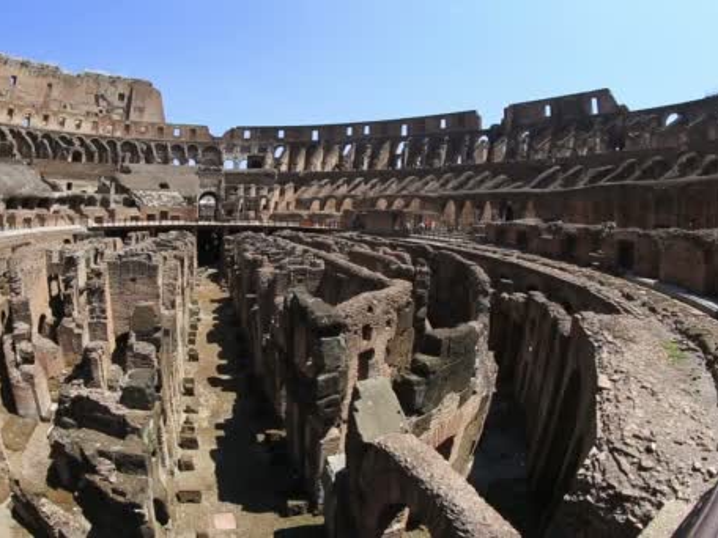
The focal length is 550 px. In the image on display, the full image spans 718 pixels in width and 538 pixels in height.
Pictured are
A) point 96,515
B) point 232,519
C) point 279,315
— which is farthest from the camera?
point 279,315

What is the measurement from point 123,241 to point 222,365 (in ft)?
67.4

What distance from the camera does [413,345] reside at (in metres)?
13.5

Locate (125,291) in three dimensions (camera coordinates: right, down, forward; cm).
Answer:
(-669, 65, 1547)

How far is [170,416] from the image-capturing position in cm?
1122

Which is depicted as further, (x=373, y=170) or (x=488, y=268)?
(x=373, y=170)

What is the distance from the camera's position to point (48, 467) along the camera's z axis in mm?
9348

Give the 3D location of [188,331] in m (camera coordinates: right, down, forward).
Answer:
(-6.25, 2.27, 19.89)

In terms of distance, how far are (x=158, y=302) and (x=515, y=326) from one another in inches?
429

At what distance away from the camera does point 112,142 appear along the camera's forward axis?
58.5 m

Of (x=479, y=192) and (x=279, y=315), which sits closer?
(x=279, y=315)

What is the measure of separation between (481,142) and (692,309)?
40.3 meters

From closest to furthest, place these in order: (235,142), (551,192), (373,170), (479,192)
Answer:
(551,192) < (479,192) < (373,170) < (235,142)

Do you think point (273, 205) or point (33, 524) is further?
point (273, 205)

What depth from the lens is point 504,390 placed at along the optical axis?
16.2m

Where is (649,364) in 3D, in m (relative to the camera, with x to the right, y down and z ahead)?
(4.44, 1.46, 8.80)

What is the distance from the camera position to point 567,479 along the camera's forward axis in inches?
327

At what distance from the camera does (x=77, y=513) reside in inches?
293

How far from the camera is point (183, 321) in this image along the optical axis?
18.4 meters

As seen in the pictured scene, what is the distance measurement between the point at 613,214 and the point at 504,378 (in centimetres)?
1469

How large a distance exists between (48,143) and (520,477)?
57.0 m

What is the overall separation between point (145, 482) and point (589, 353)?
274 inches

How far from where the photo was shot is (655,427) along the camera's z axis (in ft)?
21.1
